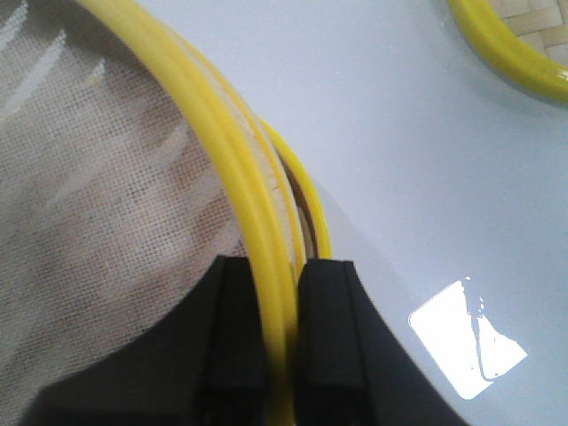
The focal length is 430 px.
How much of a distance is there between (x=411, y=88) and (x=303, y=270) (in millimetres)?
239

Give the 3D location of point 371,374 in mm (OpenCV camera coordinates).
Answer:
(15, 30, 73)

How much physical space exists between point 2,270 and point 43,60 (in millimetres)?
70

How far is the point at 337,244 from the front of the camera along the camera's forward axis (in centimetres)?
28.8

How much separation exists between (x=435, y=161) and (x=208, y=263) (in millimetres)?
212

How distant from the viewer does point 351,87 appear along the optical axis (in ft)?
1.014

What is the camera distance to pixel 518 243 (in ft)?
0.951

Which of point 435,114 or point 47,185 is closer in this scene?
point 47,185

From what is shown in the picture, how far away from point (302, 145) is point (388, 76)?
0.080 m

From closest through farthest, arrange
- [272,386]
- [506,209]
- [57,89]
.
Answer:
[272,386] → [57,89] → [506,209]

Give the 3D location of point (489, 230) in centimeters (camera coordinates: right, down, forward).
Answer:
(13.6, 2.4, 29.1)

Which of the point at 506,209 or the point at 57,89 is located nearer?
the point at 57,89

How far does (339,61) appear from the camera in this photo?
31.2 cm

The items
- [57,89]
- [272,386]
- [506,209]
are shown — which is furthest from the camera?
[506,209]

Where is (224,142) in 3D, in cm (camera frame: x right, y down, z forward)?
(-1.2, -1.1, 9.1)

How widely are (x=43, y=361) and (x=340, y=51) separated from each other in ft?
0.855

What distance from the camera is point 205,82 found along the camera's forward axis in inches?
3.78

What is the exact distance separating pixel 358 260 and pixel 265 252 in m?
0.206

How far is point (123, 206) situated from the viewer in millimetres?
139

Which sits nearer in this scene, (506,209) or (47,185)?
(47,185)

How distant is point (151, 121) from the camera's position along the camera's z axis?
5.39 inches

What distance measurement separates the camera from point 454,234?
29.0 centimetres

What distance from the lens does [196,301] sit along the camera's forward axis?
0.291 ft
